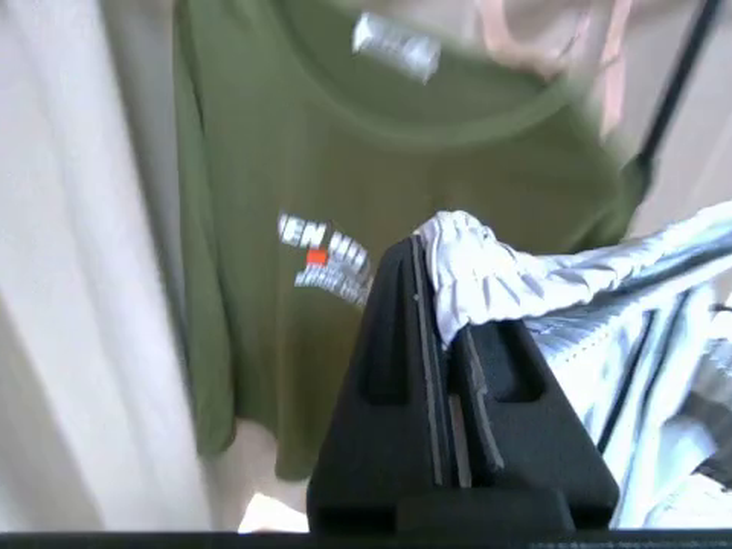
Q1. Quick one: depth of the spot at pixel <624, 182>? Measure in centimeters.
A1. Roughly 26.4 centimeters from the viewpoint.

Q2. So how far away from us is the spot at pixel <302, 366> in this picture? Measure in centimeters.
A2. Depth: 51.0 centimeters.

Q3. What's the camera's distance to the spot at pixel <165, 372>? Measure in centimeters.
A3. Depth: 58.2 centimeters.

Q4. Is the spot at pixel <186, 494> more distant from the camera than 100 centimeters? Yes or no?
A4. no

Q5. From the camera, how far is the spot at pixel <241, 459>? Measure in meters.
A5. 0.813 meters.

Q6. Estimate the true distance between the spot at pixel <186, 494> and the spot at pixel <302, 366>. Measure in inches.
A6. About 14.7 inches, straight-line.

